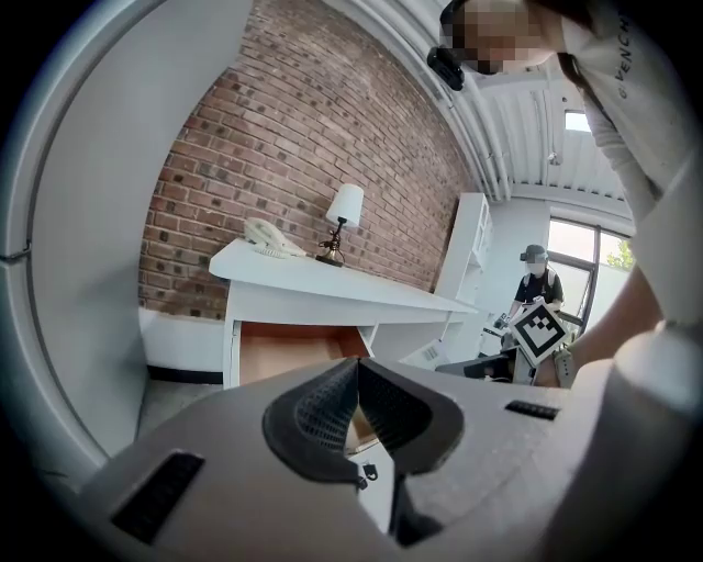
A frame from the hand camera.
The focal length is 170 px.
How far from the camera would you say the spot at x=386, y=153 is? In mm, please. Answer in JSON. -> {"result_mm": 902}
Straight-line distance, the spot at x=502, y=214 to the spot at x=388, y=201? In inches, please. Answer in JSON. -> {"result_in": 93.7}
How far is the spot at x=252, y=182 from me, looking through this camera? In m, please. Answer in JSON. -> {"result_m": 0.569}
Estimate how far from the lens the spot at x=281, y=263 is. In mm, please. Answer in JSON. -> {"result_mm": 316}
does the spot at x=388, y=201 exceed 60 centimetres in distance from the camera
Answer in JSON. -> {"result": true}
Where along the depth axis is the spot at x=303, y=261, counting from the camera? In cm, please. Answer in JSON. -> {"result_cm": 48.5}
